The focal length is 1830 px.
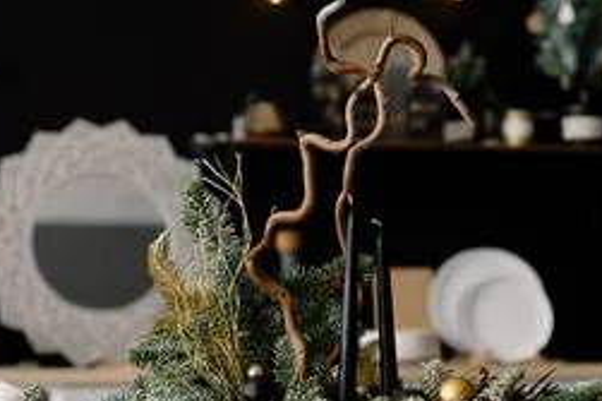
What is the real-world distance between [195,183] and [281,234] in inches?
116

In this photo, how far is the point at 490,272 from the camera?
5.23 m

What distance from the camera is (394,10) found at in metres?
5.40

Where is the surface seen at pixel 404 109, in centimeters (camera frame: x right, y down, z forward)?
(29, -26, 521)

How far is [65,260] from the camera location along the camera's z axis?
5.25 meters

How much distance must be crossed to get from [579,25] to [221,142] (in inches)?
42.0

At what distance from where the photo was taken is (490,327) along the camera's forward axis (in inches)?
205

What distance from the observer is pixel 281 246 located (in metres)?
5.11

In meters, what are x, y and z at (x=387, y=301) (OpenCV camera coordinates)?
(0.10, 0.12, 2.12)

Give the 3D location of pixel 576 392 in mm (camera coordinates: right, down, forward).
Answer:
(297, 207, 1953)

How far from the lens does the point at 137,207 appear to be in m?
5.30

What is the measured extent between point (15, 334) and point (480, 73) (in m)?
1.51

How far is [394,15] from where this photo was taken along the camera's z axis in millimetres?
5393

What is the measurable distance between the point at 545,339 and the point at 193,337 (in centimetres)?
314

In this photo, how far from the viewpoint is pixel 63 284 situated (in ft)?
17.2

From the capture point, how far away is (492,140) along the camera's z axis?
5.24 metres

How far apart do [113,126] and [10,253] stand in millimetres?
462
